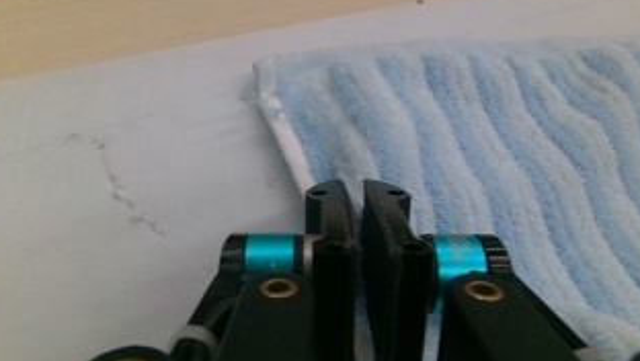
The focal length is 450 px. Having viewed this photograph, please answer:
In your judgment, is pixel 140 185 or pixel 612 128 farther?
pixel 612 128

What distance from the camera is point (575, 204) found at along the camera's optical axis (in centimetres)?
13.2

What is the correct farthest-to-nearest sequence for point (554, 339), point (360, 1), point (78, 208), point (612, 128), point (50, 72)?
1. point (360, 1)
2. point (612, 128)
3. point (50, 72)
4. point (78, 208)
5. point (554, 339)

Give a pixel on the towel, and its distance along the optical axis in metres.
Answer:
(573,158), 0.147 metres

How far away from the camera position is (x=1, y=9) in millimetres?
164

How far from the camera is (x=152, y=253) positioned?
111mm

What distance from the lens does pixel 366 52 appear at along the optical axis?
16.3 cm

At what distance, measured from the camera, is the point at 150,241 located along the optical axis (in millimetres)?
112

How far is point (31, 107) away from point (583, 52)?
0.666ft

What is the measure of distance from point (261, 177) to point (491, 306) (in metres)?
0.079

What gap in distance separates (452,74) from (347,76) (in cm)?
4.1

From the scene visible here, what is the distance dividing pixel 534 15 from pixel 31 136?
0.208 m

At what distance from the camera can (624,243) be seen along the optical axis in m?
0.124

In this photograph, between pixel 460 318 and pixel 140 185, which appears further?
pixel 140 185

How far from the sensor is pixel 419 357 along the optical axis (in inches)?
3.10

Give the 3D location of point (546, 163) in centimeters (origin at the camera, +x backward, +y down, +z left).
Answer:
(-14.2, -0.5, -7.2)

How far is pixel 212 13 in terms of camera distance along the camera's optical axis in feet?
0.581

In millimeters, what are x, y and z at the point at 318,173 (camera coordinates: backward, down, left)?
(-124, -2, 0)
